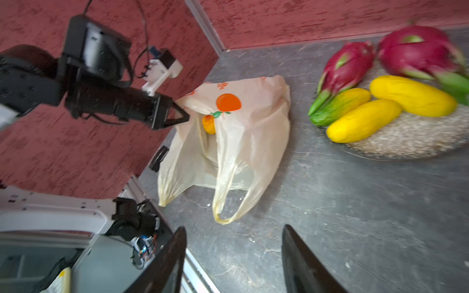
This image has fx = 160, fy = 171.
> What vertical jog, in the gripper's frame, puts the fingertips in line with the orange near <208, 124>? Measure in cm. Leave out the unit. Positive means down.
8.1
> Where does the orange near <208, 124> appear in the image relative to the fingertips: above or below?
above
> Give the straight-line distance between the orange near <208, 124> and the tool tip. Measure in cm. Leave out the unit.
40.8
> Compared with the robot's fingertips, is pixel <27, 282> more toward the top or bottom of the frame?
bottom
